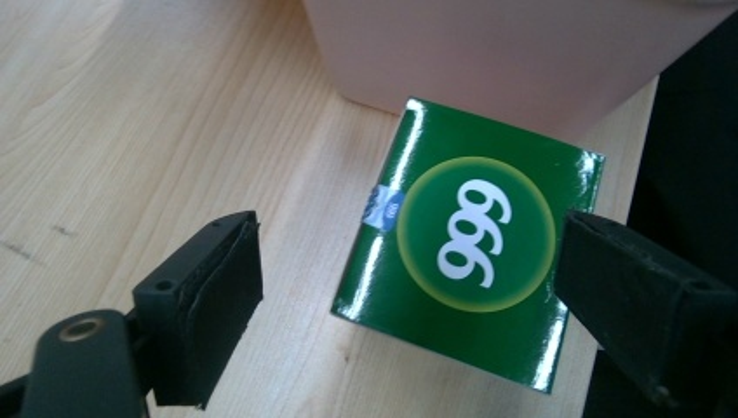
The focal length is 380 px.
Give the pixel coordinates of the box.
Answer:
[474, 249]

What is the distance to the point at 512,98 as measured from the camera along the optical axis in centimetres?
22.0

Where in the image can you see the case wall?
(523,53)
